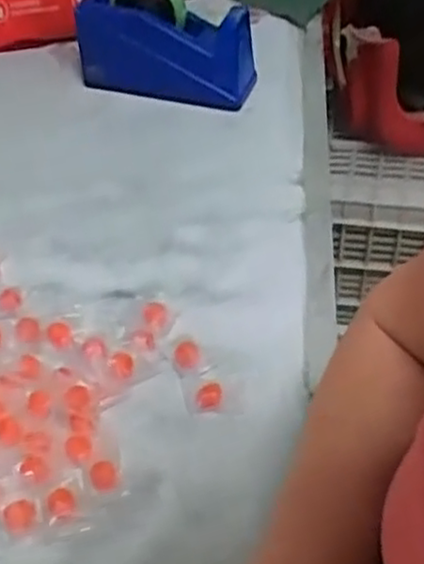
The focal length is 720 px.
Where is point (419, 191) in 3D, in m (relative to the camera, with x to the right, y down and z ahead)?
(0.273, -0.116, 0.971)

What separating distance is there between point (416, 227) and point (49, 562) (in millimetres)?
681

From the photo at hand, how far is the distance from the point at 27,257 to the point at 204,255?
0.170 m

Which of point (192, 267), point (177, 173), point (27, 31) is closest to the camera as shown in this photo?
point (192, 267)

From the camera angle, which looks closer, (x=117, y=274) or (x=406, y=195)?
(x=117, y=274)

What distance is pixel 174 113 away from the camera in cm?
85.0

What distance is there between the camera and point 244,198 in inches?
28.94

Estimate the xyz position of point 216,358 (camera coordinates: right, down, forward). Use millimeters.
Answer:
(4, 65, 596)

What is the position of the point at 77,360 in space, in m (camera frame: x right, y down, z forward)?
(-0.112, 0.066, 0.594)

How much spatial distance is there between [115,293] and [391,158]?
1.765ft

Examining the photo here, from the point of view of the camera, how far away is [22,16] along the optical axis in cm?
91.3

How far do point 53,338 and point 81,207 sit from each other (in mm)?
159

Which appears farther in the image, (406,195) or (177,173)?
(406,195)

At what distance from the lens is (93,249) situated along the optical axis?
2.259 feet

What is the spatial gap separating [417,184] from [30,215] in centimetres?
52.7

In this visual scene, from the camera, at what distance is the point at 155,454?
53.7 cm

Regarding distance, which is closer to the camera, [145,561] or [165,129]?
[145,561]

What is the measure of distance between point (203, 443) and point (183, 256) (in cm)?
20.1

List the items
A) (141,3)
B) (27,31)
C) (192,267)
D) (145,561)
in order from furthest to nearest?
1. (27,31)
2. (141,3)
3. (192,267)
4. (145,561)

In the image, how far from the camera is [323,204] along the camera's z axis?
734 mm

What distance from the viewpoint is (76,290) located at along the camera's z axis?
66.7 centimetres

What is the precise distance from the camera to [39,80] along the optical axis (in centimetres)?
97.3

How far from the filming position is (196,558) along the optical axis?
18.89 inches
